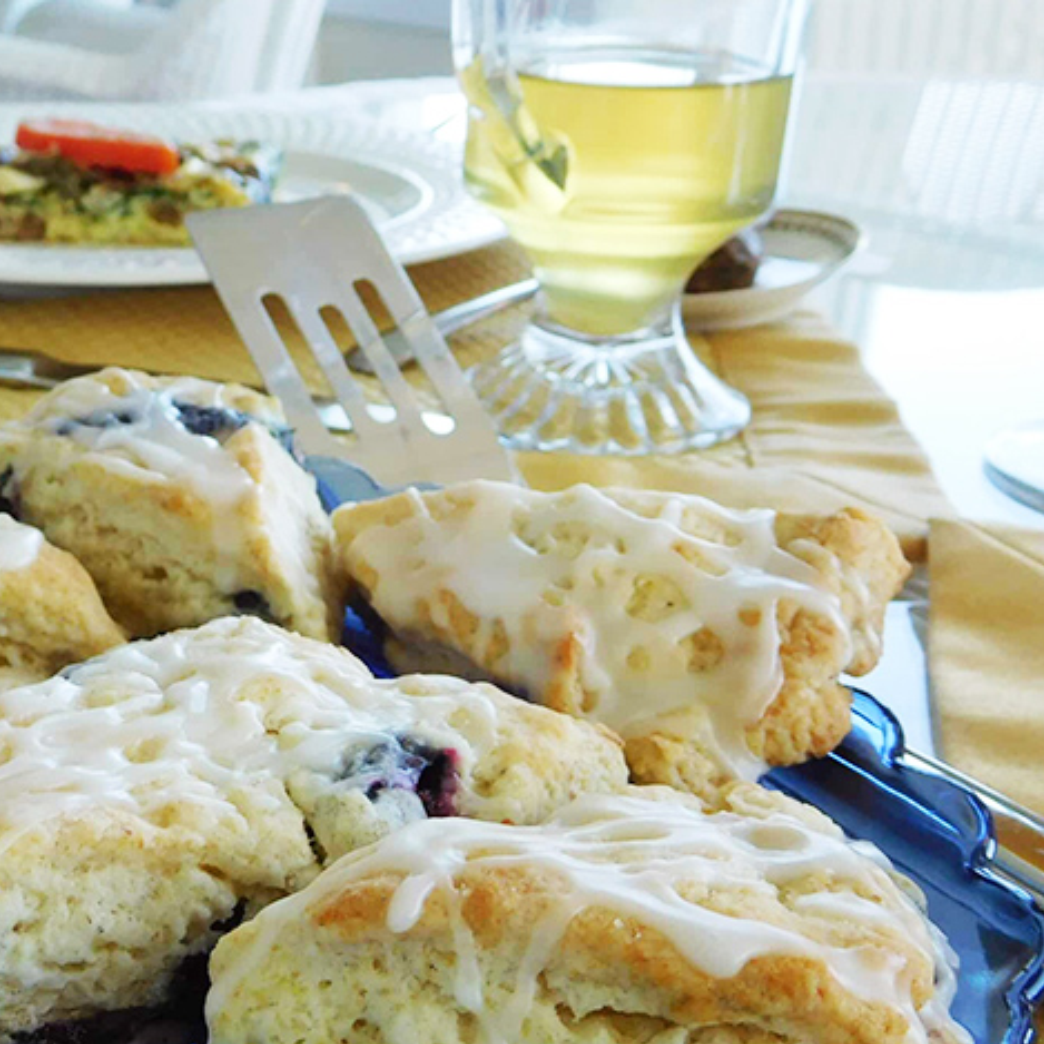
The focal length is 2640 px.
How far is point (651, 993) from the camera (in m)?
0.41
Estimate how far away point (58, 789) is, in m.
0.44
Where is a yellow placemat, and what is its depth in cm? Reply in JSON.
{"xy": [152, 332], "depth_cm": 71.8}
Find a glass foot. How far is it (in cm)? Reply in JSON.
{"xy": [608, 392], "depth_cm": 66.8}
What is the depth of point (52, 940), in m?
0.43
